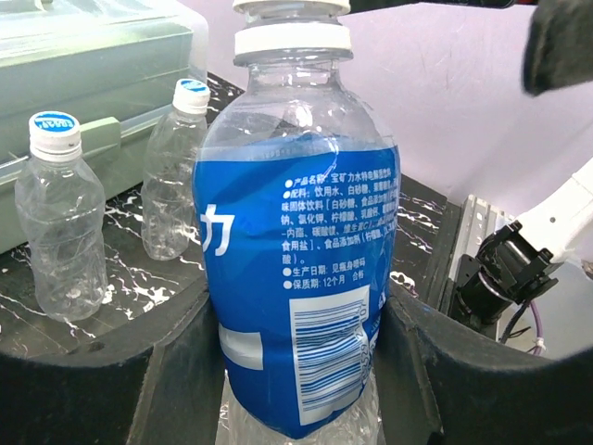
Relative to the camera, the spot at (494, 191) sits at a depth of 76.1cm.
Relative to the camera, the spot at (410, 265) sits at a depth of 60.1cm.
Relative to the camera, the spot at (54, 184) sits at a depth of 28.7cm.
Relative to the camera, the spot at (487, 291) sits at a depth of 51.8cm.
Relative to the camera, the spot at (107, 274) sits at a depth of 44.6cm.
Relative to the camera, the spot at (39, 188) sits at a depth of 28.7cm.
